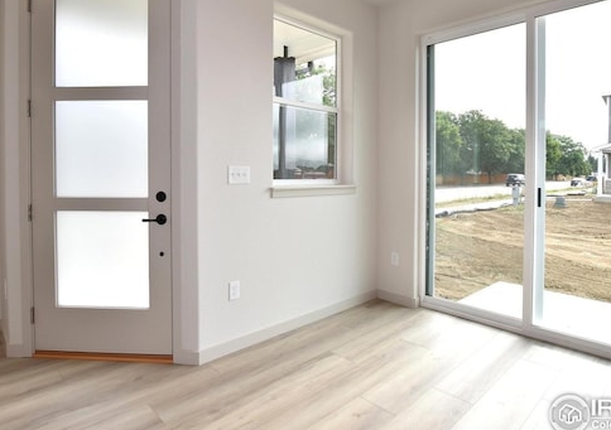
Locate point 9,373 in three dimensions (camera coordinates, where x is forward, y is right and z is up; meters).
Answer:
(2.36, -1.78, -0.95)

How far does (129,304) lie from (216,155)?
3.73ft

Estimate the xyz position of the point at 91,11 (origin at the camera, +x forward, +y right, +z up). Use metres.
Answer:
(2.41, -1.40, 1.33)

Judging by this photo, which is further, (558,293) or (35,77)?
(558,293)

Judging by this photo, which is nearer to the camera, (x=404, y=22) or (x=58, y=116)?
(x=58, y=116)

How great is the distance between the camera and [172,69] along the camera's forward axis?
239 cm

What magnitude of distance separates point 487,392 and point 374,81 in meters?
2.70

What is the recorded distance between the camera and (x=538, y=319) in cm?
295

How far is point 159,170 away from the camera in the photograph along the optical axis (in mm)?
2455

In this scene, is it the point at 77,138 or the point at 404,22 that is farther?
the point at 404,22

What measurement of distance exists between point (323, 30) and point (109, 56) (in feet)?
5.84

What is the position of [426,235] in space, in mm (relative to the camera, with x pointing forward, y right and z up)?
(3588, 1111, -177)

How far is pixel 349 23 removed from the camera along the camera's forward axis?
332cm

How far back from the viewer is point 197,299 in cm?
250

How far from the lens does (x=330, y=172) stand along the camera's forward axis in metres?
3.52

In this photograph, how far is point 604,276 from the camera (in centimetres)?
271

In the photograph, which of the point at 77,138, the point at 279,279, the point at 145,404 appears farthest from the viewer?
the point at 279,279

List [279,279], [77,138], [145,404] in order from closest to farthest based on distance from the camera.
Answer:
[145,404] → [77,138] → [279,279]

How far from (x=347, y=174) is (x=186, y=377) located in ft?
6.94

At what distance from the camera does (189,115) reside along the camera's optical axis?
2404 millimetres

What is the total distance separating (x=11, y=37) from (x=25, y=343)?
1992mm

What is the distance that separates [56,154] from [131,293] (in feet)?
3.40

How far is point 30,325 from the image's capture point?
255 centimetres
